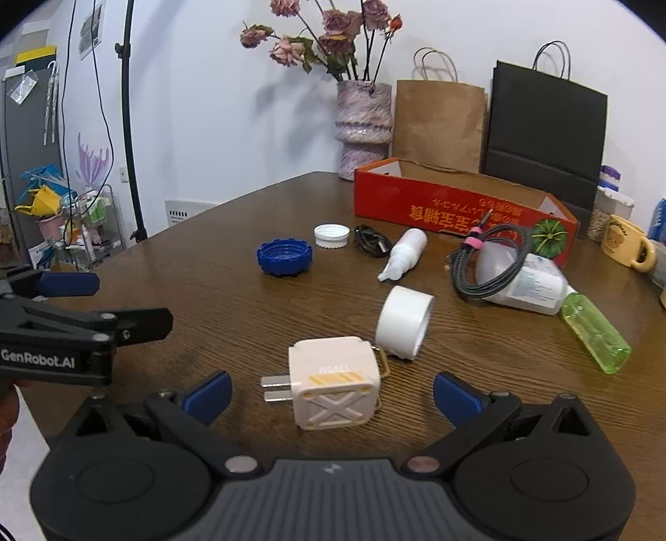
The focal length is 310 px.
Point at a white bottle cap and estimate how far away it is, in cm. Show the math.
Position in the image: (329, 235)
Opposite edges: (314, 236), (348, 236)
Size in the image = 348 - 314 = 34 px
Actual size: about 3.9 cm
Depth = focal length * actual size / size in the image = 310 * 3.9 / 34 = 35.6 cm
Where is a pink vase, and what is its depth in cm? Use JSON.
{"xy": [364, 125], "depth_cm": 59.4}
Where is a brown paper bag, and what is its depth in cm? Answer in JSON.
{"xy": [440, 117], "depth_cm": 56.5}
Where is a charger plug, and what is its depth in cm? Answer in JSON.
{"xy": [334, 380], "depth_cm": 14.2}
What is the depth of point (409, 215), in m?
0.422
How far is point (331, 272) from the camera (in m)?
0.310
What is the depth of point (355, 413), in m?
0.156
